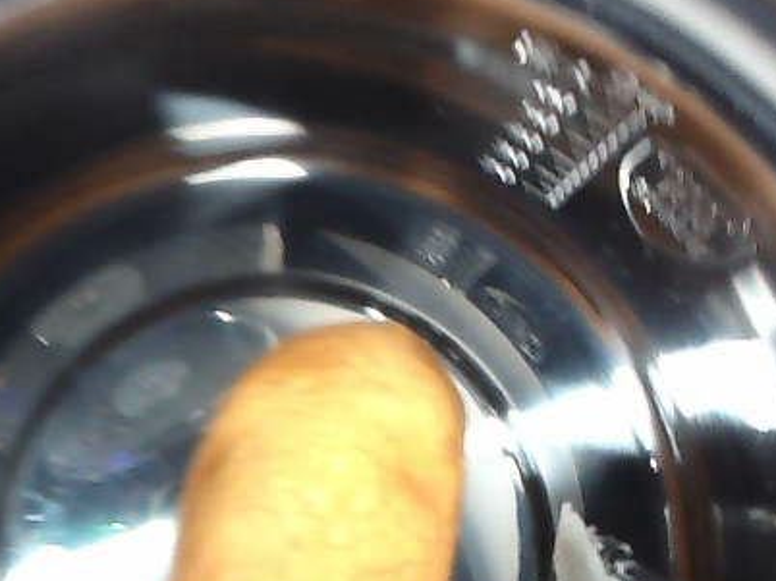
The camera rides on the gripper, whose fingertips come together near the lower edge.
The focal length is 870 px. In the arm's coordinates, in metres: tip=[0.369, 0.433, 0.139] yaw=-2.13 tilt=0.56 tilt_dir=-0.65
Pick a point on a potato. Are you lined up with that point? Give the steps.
Potato: at (311, 543)
Spot straight below the gripper: (274, 553)
Offset right in the image ≈ 0.006 m
Offset up in the image ≈ 0.001 m
Image right, in the arm's axes = (cos(yaw), sin(yaw)) = (cos(-2.13), sin(-2.13)) = (-0.531, -0.848)
Image up, in the arm's axes = (-sin(yaw), cos(yaw)) = (0.848, -0.531)
Move = offset right × image right + offset up × image up = 0.006 × (-0.531, -0.848) + 0.001 × (0.848, -0.531) = (-0.002, -0.006) m
New position = tip + move = (0.369, 0.433) + (-0.002, -0.006) = (0.367, 0.427) m
Distance to move = √((-0.002)² + (-0.006)²) = 0.006 m
Lined up (within 0.02 m)? 0.006 < 0.02, so yes
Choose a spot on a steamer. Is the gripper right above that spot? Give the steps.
Steamer: at (649, 371)
Spot straight below the gripper: (274, 553)
Offset right in the image ≈ 0.078 m
Offset up in the image ≈ 0.037 m
Image right, in the arm's axes = (cos(yaw), sin(yaw)) = (cos(-2.13), sin(-2.13)) = (-0.531, -0.848)
Image up, in the arm's axes = (-sin(yaw), cos(yaw)) = (0.848, -0.531)
Move = offset right × image right + offset up × image up = 0.078 × (-0.531, -0.848) + 0.037 × (0.848, -0.531) = (-0.010, -0.086) m
New position = tip + move = (0.369, 0.433) + (-0.010, -0.086) = (0.359, 0.347) m
Distance to move = √((-0.010)² + (-0.086)²) = 0.087 m
Lined up (within 0.02 m)? 0.087 ≥ 0.02, so no
